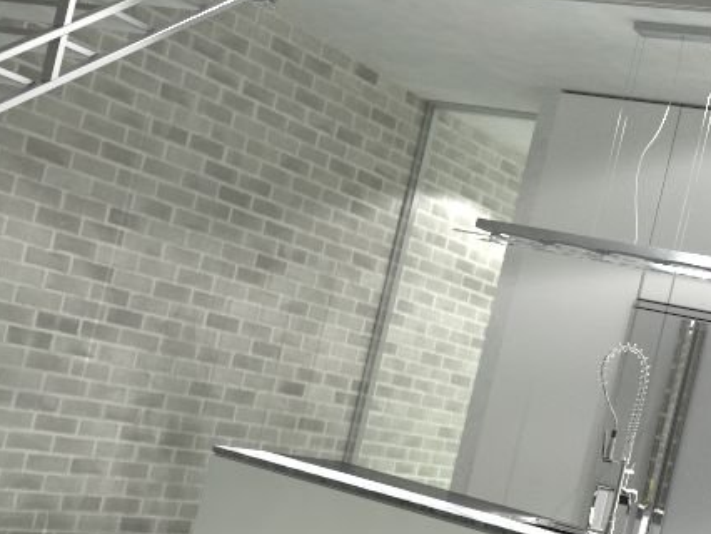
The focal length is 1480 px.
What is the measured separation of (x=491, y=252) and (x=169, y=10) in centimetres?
235

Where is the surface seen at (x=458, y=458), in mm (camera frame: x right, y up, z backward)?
(514, -961, -7400)

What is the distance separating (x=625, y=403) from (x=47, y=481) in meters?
2.66

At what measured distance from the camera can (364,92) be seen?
818 cm

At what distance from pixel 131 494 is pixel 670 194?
2951 mm

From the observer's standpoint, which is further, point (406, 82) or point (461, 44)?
point (406, 82)

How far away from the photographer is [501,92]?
26.1 ft

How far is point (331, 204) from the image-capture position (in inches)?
318

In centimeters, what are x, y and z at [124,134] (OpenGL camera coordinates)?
(-101, 58, -678)

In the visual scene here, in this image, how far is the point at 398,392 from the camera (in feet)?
27.7

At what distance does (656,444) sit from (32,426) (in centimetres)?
280

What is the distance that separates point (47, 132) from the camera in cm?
642

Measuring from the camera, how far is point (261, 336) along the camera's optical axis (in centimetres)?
777

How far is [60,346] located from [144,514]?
1073mm

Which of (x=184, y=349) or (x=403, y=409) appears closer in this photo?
(x=184, y=349)

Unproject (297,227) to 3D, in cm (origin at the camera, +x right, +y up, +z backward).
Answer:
(-30, 20, -788)

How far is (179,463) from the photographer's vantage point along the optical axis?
24.3 feet

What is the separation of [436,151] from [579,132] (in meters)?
1.39

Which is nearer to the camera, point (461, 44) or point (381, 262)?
point (461, 44)

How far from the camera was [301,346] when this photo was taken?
8.06m

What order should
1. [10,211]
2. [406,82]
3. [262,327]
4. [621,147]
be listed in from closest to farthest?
[10,211], [621,147], [262,327], [406,82]

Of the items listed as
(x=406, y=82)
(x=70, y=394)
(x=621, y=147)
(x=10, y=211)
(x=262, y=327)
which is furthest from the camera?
(x=406, y=82)

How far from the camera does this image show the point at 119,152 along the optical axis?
22.2ft
